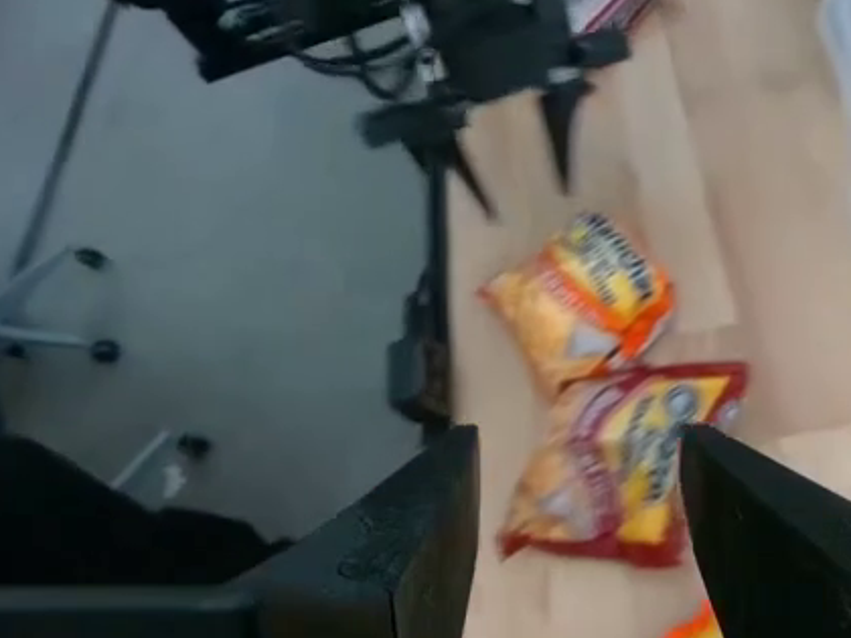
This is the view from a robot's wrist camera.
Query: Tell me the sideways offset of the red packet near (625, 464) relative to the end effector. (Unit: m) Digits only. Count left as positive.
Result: -0.042
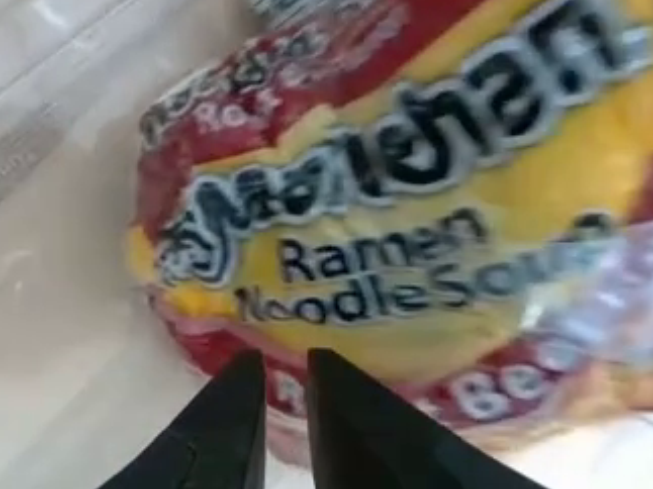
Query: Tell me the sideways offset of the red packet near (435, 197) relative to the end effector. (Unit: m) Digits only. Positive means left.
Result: -0.021
